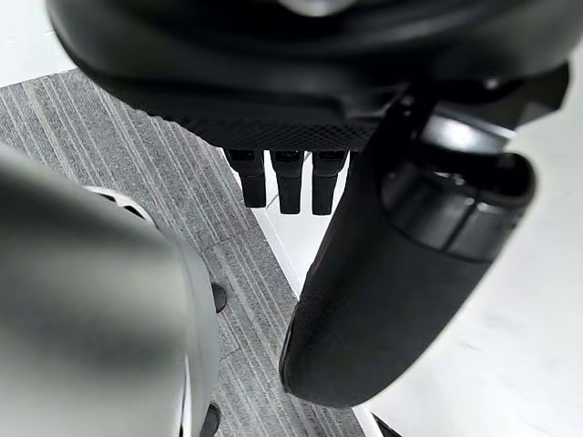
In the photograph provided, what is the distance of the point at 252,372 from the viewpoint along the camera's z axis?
0.543 meters

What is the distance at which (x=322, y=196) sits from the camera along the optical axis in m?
0.156

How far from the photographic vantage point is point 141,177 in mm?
531

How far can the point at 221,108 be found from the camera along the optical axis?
0.052 m

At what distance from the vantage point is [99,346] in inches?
3.36

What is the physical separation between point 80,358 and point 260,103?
88 millimetres

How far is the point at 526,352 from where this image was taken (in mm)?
157

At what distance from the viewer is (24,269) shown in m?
0.078

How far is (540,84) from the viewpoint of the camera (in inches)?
2.03

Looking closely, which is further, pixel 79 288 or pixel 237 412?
pixel 237 412

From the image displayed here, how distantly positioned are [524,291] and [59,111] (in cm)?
72.2

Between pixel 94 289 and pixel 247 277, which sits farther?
pixel 247 277

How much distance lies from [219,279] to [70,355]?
0.487 metres

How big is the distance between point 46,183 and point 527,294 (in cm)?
22.9

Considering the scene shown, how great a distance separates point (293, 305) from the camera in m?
0.591

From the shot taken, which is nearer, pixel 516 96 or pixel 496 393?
pixel 516 96

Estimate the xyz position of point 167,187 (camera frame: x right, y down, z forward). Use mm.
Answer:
(-274, -89, 543)

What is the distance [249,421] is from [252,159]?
580 mm

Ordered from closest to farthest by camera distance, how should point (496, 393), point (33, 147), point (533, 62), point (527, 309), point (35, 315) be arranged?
1. point (533, 62)
2. point (35, 315)
3. point (527, 309)
4. point (496, 393)
5. point (33, 147)

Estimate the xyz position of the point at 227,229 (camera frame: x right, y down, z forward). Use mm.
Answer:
(-161, -4, 567)

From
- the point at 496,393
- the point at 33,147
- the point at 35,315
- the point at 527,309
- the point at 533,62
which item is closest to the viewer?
the point at 533,62

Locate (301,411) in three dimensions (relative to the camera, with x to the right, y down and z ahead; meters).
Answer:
(-0.005, 0.373, 0.562)

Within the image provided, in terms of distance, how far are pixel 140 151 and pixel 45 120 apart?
0.166 meters
